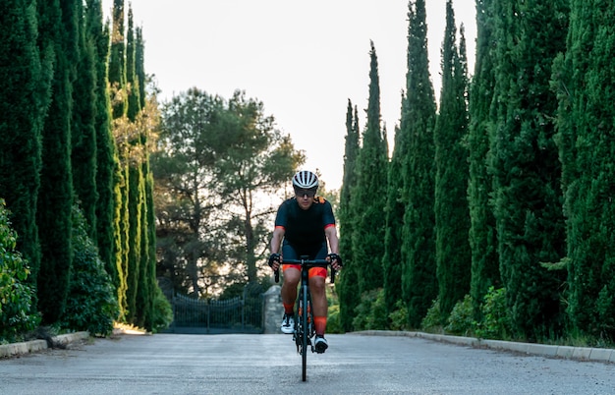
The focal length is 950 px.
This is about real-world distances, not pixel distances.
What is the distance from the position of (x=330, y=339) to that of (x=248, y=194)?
30.5 m

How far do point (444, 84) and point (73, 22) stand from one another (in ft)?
33.0

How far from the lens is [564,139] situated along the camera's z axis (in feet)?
44.8

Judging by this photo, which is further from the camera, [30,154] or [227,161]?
[227,161]

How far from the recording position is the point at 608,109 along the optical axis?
42.1 feet

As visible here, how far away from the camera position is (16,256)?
36.1 ft

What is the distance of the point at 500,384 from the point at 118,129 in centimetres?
2056

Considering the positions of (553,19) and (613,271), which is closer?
(613,271)

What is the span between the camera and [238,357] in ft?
45.1

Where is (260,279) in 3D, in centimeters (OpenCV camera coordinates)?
(-253, 444, 5128)

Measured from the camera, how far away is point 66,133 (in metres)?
17.4

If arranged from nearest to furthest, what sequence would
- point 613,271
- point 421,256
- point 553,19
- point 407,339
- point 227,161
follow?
point 613,271
point 553,19
point 407,339
point 421,256
point 227,161

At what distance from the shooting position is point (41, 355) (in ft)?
43.8

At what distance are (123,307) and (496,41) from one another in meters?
15.1

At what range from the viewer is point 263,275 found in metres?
51.6

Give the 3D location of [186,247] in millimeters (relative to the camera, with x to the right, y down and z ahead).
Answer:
(-6362, 2601, 49625)

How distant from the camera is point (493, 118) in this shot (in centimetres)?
1711

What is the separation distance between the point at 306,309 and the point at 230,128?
4332 centimetres

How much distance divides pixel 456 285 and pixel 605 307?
33.0ft

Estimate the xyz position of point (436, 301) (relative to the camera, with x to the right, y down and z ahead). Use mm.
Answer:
(3472, 2786, 25438)

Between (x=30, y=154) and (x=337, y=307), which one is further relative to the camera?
(x=337, y=307)

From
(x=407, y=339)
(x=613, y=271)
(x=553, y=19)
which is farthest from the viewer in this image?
(x=407, y=339)

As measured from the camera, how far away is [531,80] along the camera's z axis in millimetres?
15586
